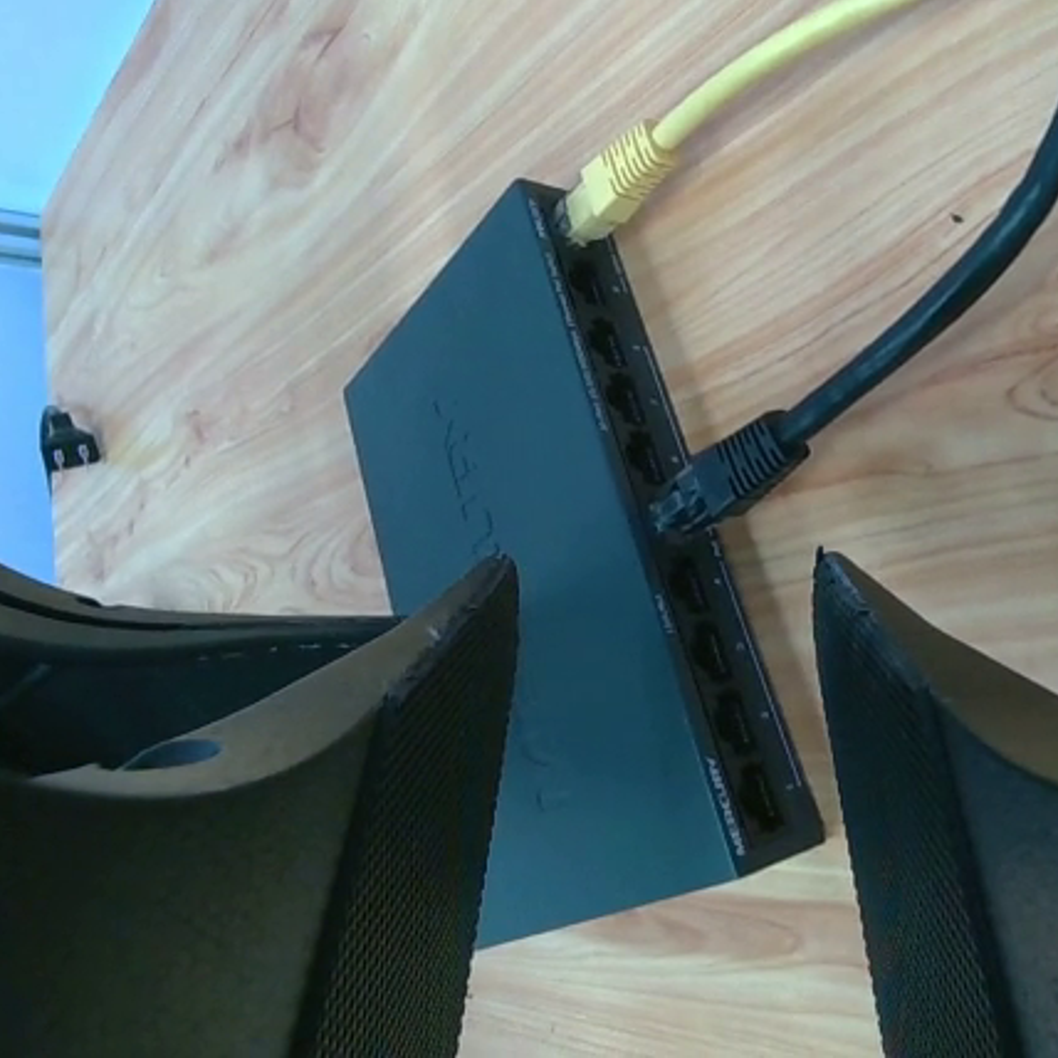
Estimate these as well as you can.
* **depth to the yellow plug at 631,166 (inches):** 8
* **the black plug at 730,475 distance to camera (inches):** 7
